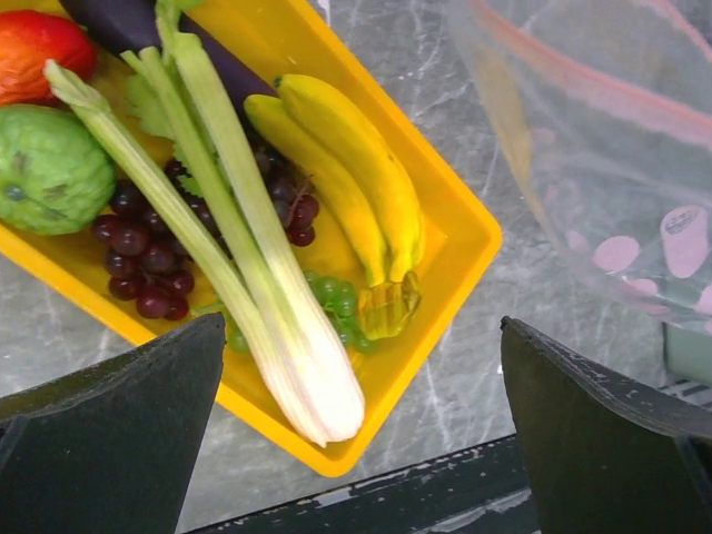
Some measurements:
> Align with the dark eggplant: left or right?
left
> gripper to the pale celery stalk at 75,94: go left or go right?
left
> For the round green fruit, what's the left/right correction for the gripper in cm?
left 17.0 centimeters
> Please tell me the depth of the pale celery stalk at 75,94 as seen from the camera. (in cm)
about 25.2 centimeters
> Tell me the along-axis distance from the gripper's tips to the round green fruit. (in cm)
about 10.8 centimeters
